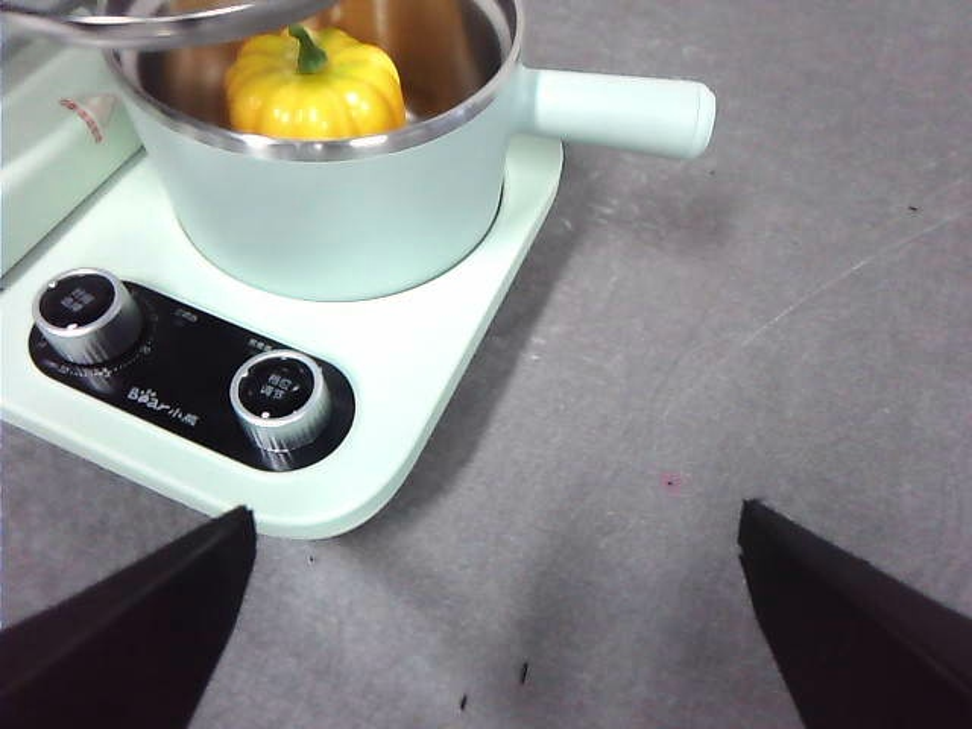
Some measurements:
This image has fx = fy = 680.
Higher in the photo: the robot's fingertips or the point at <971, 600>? the robot's fingertips
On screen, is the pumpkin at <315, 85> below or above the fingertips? above
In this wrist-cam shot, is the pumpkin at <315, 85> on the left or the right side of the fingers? left
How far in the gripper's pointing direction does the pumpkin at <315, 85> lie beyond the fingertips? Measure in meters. 0.207
